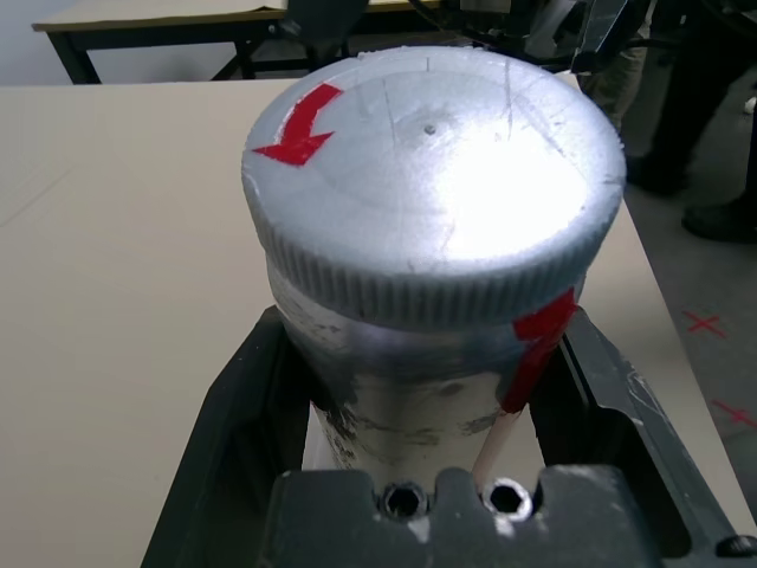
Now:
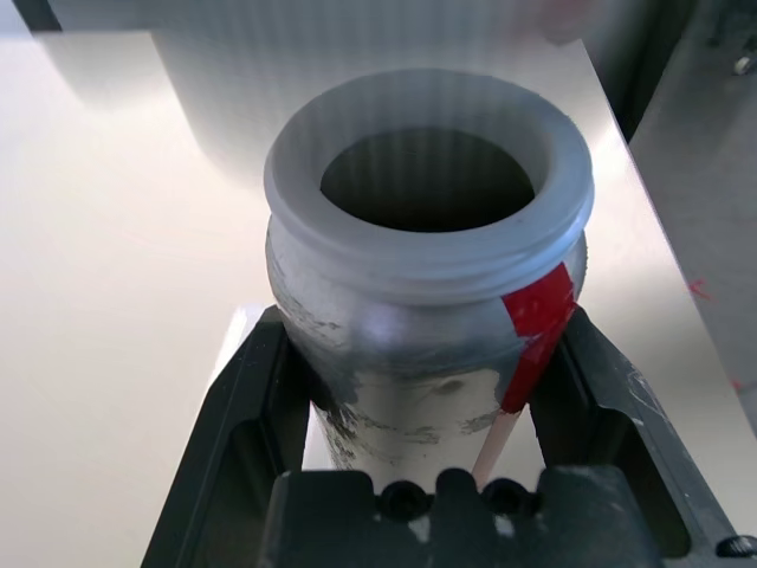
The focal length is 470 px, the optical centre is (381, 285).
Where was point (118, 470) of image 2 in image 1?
[126, 482]
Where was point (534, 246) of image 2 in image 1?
moved
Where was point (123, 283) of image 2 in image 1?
[140, 305]
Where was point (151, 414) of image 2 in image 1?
[160, 430]
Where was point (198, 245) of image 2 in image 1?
[211, 271]
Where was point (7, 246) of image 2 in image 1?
[34, 268]
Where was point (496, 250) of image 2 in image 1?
moved
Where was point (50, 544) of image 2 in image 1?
[57, 552]
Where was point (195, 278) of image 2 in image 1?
[208, 302]
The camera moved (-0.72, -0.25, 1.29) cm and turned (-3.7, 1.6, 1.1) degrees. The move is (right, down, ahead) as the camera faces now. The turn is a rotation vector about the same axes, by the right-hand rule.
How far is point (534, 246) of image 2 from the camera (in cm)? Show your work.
Match in image 1: it moved, so can't triangulate
Depth by eye ≈ 6.6 cm
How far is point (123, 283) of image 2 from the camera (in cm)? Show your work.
Match in image 1: (140, 305)
Lens distortion: small
With the camera's turn undone = (140, 305) rotated by (3.7, -1.6, -1.1) degrees = (124, 280)
Disparity in y = 280 − 283 = -3 px, too small to triangulate
Depth by eye ≈ 32.5 cm
